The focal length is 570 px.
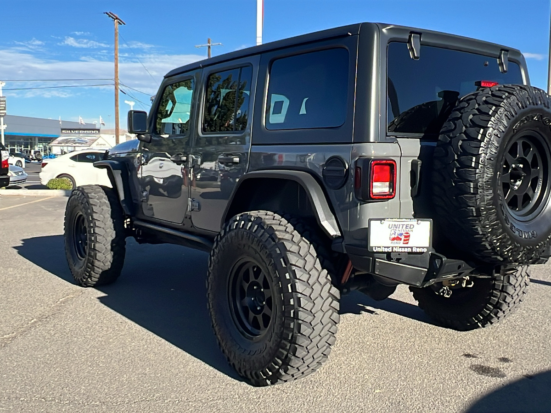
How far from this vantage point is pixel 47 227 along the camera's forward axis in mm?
9785

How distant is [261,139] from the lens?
12.3ft

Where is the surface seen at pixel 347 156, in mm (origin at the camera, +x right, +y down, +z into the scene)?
(388, -269, 3073)

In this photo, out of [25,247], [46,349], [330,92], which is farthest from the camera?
[25,247]

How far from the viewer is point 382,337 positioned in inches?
164

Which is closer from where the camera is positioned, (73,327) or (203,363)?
(203,363)

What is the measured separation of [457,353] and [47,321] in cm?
313

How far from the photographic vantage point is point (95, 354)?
3859mm

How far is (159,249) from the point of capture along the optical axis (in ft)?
25.8

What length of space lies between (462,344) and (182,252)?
4400 mm

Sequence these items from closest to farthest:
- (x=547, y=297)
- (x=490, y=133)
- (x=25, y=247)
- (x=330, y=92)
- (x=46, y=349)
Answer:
1. (x=490, y=133)
2. (x=330, y=92)
3. (x=46, y=349)
4. (x=547, y=297)
5. (x=25, y=247)

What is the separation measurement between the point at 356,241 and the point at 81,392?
5.79 feet

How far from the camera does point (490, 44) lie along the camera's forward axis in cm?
380

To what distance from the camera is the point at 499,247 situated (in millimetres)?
2988

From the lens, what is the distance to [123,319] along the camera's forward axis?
465cm

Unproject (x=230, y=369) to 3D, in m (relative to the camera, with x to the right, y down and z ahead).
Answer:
(-0.28, 1.03, 3.61)

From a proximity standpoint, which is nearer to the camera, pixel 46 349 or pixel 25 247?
pixel 46 349

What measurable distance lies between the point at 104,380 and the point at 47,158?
17.9 metres

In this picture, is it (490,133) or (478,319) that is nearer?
(490,133)

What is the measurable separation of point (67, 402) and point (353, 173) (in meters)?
1.98

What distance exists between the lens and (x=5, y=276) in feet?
20.3

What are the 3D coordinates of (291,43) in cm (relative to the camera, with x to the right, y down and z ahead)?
(10, -104, 364)

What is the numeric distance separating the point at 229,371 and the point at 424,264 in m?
1.41
